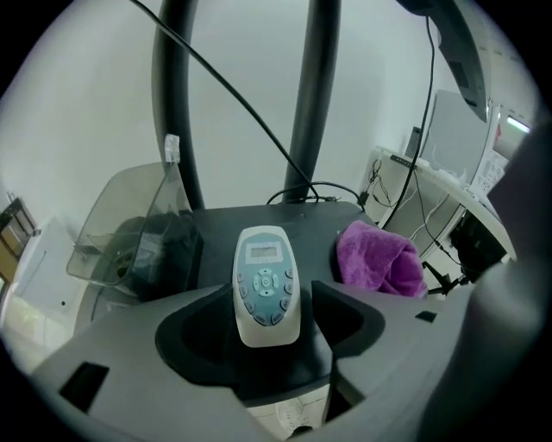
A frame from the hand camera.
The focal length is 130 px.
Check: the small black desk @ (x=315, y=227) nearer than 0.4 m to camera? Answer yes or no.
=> yes
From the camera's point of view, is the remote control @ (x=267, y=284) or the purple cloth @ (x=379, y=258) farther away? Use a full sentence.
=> For the purple cloth @ (x=379, y=258) versus the remote control @ (x=267, y=284), the deeper object is the purple cloth.
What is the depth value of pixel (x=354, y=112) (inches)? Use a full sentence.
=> In this image, the depth of pixel (x=354, y=112) is roughly 17.9 in.
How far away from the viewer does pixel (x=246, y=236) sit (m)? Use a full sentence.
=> The z-distance from the camera to pixel (x=246, y=236) is 0.108 m.
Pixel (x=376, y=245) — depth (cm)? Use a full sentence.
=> The camera sees pixel (x=376, y=245) at a depth of 11.6 cm.
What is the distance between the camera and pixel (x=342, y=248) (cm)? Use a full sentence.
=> Pixel (x=342, y=248) appears at a camera distance of 13.6 cm.
